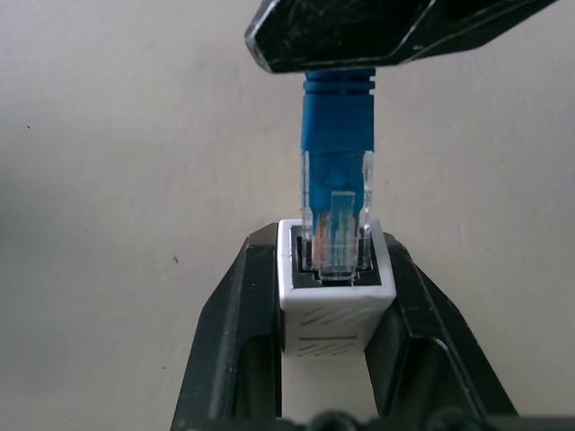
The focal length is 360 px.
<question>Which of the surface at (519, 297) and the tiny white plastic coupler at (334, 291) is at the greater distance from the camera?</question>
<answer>surface at (519, 297)</answer>
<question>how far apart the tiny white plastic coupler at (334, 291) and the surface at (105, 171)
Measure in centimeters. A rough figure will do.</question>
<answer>8</answer>
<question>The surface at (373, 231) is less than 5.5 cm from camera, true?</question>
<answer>No.</answer>
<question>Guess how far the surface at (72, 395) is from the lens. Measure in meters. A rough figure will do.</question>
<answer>0.09</answer>
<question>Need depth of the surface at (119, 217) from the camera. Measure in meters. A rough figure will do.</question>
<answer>0.10</answer>
